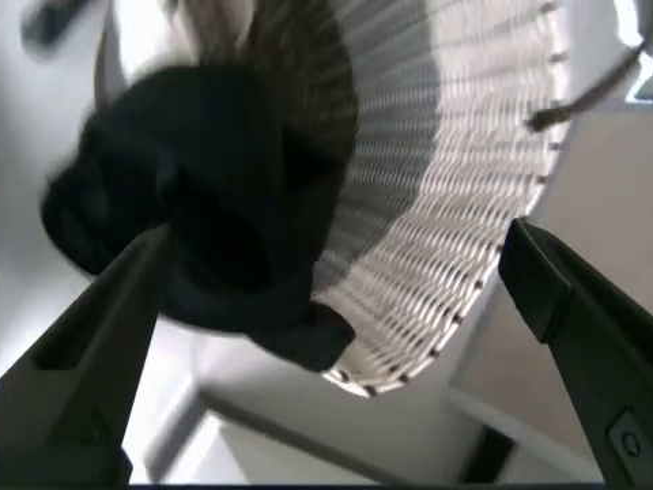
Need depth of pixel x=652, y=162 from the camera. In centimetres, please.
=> 97.9 centimetres
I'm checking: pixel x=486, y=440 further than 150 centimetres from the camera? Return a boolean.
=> False
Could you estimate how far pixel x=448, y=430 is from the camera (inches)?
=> 42.0 inches
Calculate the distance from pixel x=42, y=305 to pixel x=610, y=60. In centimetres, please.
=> 144.4 centimetres
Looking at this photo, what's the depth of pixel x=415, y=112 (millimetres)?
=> 504 millimetres
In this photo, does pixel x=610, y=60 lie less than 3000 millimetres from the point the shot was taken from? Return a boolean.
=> True
